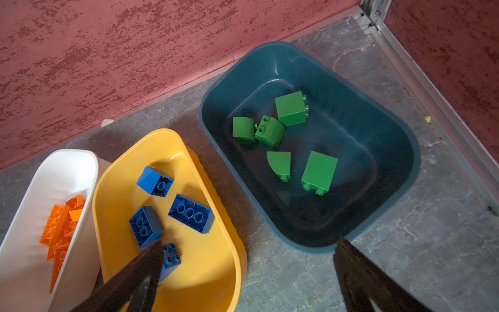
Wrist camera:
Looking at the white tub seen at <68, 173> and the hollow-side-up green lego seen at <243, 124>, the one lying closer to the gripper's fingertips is the hollow-side-up green lego.
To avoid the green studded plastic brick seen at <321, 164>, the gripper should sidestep left.
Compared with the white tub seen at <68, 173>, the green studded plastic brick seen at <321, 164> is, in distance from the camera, closer.
